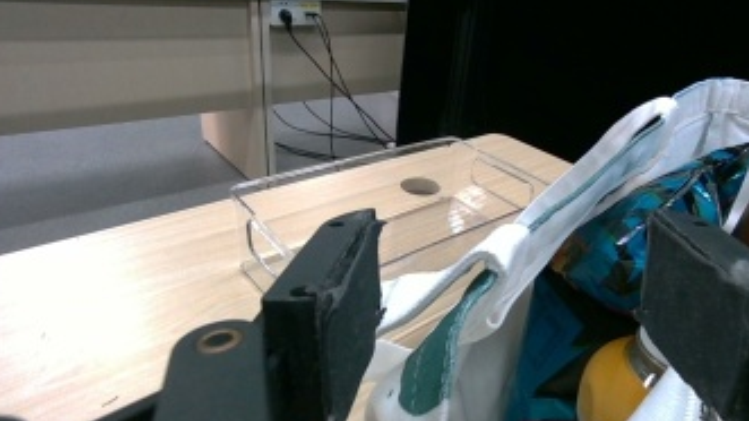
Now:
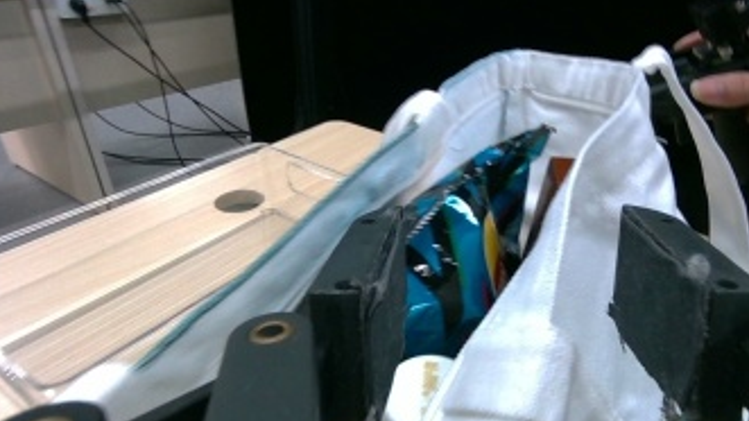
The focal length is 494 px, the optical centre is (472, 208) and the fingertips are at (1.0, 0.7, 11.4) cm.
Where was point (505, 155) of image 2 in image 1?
[730, 159]
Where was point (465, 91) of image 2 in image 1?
[684, 106]
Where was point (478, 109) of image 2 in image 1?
[686, 125]
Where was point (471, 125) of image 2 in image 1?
[678, 138]
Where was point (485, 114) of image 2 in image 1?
[689, 130]
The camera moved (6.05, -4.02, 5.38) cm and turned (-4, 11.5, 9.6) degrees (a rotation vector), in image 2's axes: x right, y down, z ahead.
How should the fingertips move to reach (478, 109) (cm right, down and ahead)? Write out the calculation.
Same point in image 1: (686, 125)
Lens distortion: small
With the camera's turn undone = (686, 125) rotated by (4, -11.5, -9.6) degrees = (561, 70)
Shift in x = 561 - 478 = 83 px
Pixels from centre = 561 - 472 = 89 px
Depth = (focal length * move right - pixels from centre * move ahead) / shift = (494 * 6.05 - 89 * 5.38) / 83 = (2988.7 - 478.82) / 83 = 2509.88 / 83 = 30.2 cm
Right of the camera = (x - centre x) * depth / focal length = (478 - 472) * 30.2 / 494 = 0.4 cm
Down from the camera = (y - centre y) * depth / focal length = (109 - 208) * 30.2 / 494 = -6.1 cm
Offset = (right, down, depth) - fingertips = (0.4, -6.1, 30.2) - (1.0, 0.7, 11.4) = (-0.6, -6.8, 18.8) cm
Would closing now pinch that exact spot? no
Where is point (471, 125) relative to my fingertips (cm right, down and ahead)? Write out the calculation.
Same point in image 1: (678, 138)
Lens distortion: small
With the camera's turn undone = (678, 138) rotated by (4, -11.5, -9.6) degrees = (555, 83)
Shift in x = 555 - 471 = 84 px
Pixels from centre = 555 - 472 = 83 px
Depth = (focal length * move right - pixels from centre * move ahead) / shift = (494 * 6.05 - 83 * 5.38) / 84 = (2988.7 - 446.54) / 84 = 2542.16 / 84 = 30.3 cm
Right of the camera = (x - centre x) * depth / focal length = (471 - 472) * 30.3 / 494 = -0.1 cm
Down from the camera = (y - centre y) * depth / focal length = (125 - 208) * 30.3 / 494 = -5.1 cm
Offset = (right, down, depth) - fingertips = (-0.1, -5.1, 30.3) - (1.0, 0.7, 11.4) = (-1.1, -5.8, 18.9) cm
Would closing now pinch that exact spot? no
